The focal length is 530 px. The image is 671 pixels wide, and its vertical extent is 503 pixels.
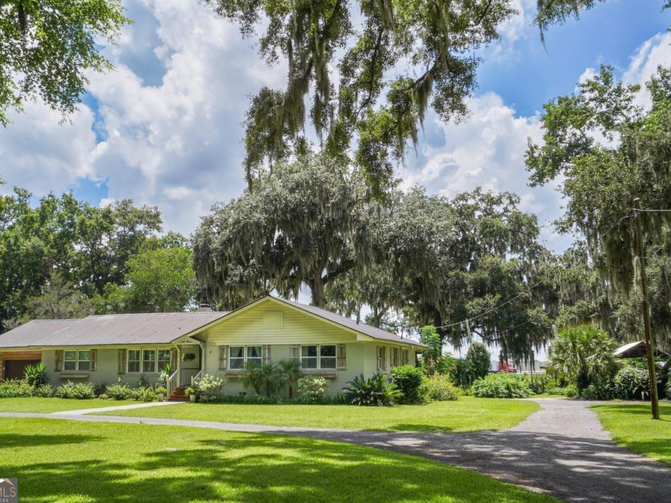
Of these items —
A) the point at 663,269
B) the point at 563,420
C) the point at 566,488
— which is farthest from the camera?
the point at 663,269

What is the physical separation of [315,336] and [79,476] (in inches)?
639

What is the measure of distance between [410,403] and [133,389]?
40.3 ft

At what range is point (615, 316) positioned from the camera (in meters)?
26.1

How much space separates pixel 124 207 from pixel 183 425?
40950 millimetres

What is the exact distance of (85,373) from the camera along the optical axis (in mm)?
25530

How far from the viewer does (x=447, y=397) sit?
2536 centimetres

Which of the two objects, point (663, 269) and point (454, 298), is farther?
point (454, 298)

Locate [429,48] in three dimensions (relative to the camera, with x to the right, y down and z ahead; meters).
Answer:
(1.90, -4.13, 10.88)

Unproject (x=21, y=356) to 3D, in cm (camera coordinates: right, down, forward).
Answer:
(-1646, 551, 2731)

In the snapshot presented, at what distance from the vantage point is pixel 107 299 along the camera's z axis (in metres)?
42.4

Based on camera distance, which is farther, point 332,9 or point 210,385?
point 210,385

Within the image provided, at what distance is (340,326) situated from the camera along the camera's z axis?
846 inches

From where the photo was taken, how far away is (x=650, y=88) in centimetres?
2290

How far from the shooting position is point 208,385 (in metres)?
22.2

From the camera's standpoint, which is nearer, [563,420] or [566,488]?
[566,488]

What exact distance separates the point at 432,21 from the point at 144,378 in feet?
69.0

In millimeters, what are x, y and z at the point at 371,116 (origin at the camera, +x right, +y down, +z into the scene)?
(816, -3102, 12187)

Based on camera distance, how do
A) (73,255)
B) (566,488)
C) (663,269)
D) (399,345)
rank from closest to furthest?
(566,488) < (663,269) < (399,345) < (73,255)

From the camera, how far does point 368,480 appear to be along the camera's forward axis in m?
6.54

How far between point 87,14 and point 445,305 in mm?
28668

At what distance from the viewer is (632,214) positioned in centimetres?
1638

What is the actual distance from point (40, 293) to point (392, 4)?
47807 millimetres
